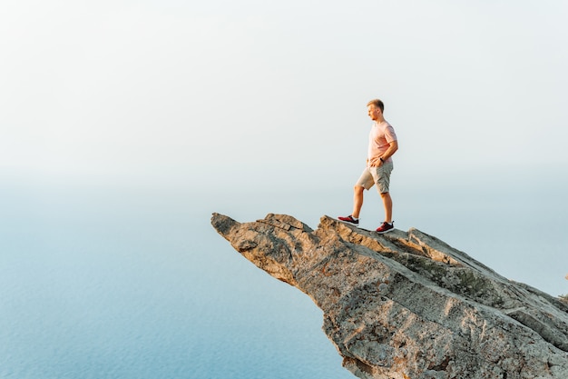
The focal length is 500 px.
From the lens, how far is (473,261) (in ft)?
54.0

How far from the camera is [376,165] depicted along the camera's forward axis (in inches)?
600

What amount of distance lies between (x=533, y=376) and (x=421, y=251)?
5362 mm

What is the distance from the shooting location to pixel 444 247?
1611 centimetres

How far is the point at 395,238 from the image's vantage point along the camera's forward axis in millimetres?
15680

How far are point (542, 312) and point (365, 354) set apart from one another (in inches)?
196

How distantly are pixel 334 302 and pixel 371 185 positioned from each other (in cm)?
480

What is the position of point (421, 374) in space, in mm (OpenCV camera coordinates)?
(2985, 4000, 10773)

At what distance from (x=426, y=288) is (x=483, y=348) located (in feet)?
6.09

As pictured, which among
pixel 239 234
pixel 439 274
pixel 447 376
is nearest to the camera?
pixel 447 376

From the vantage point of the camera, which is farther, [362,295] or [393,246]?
[393,246]

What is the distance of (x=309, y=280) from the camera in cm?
1298

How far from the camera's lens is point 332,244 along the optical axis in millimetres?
13320

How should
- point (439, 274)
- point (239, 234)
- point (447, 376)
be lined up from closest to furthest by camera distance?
point (447, 376)
point (439, 274)
point (239, 234)

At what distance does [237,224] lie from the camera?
16250 mm

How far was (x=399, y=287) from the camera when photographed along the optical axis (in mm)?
12109

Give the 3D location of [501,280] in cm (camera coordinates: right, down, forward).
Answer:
(662, 276, 1511)

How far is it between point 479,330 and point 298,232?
5711mm

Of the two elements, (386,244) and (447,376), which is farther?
(386,244)

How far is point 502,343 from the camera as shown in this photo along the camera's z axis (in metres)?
10.7

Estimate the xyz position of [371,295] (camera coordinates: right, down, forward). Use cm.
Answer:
(213, 258, 1208)

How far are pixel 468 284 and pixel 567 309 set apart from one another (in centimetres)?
578

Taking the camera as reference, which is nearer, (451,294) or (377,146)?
(451,294)
